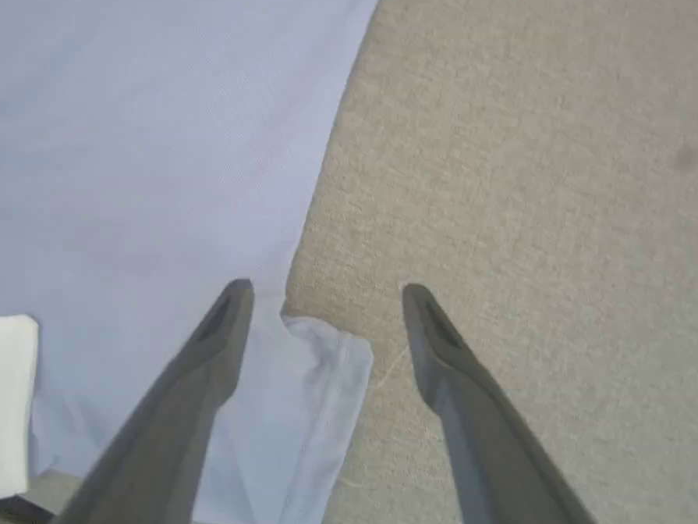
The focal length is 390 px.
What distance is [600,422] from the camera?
210 mm

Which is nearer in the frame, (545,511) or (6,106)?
(545,511)

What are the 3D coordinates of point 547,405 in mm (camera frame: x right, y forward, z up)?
(101, 206, -73)

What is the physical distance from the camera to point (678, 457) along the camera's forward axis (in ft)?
0.705

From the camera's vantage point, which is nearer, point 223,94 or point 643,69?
point 223,94

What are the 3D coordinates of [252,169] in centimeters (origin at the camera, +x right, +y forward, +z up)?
(-4.9, 19.5, 4.8)

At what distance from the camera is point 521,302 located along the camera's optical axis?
20.7cm

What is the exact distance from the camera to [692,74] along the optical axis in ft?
0.772

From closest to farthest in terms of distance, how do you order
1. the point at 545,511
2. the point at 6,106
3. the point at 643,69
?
the point at 545,511 → the point at 6,106 → the point at 643,69

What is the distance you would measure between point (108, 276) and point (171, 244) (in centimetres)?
3.6

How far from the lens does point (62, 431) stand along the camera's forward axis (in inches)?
7.39

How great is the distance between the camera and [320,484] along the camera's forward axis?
0.189m

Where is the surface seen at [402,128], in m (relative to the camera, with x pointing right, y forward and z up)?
(0.028, 0.205, 0.070)

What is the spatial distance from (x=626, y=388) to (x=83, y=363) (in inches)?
11.10

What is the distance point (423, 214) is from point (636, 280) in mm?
120

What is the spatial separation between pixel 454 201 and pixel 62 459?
24.7 centimetres

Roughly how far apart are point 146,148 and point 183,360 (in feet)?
0.517

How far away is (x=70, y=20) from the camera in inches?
7.54

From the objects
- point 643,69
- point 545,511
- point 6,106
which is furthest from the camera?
point 643,69

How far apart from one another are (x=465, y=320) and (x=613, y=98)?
15.2cm

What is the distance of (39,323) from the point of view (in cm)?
18.4

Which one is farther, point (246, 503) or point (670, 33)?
point (670, 33)

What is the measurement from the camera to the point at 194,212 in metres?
0.192
